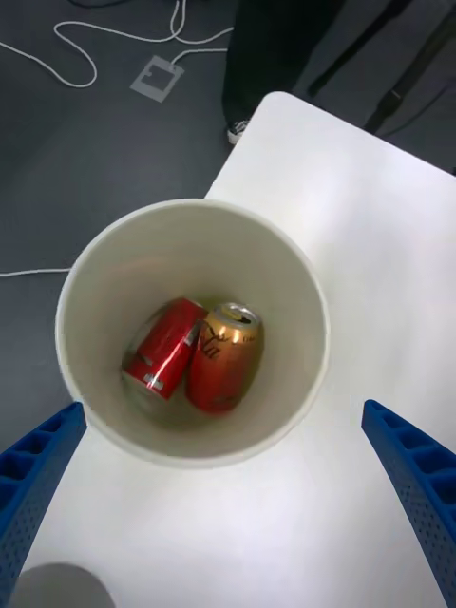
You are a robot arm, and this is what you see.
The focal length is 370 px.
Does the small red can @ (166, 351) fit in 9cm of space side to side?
Yep.
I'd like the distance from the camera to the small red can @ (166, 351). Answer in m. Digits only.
0.439
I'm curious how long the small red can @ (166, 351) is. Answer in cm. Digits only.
11.8
